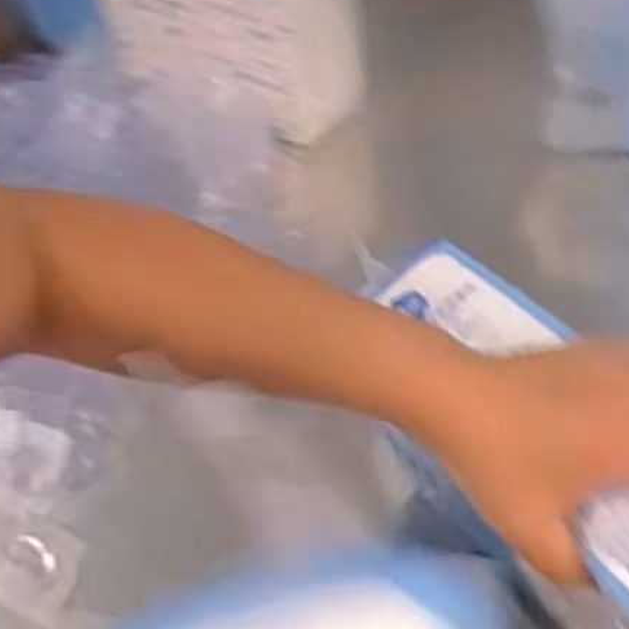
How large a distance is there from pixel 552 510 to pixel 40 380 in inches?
14.51

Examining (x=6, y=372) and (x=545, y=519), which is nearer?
(x=545, y=519)

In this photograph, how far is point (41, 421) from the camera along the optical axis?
67.4 cm

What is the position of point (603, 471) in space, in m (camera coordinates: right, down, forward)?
(0.115, 0.062, 0.410)

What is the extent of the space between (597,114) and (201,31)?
302 millimetres

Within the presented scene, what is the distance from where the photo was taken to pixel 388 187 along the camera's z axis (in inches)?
34.94

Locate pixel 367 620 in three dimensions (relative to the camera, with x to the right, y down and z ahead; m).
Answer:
(0.014, 0.078, 0.270)

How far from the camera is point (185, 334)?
0.437 m

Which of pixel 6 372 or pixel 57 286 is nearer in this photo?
pixel 57 286

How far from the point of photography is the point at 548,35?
71.3 cm

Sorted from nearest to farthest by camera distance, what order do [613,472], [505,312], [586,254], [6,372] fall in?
[613,472] → [505,312] → [6,372] → [586,254]

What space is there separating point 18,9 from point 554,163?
0.465 meters

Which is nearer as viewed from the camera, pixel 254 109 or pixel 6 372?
pixel 6 372

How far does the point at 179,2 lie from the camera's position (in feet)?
2.508

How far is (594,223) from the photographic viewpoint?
843 millimetres

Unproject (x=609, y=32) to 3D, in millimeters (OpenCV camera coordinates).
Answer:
(200, -191, 687)

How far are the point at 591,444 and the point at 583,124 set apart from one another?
0.418 m

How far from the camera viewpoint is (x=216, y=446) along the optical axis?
2.245ft

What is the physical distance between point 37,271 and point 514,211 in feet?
1.700

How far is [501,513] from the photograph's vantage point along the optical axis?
1.411 ft

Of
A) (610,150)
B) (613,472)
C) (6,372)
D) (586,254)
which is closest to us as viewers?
(613,472)

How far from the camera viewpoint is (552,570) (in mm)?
430

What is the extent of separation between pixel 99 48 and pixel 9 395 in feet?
1.056
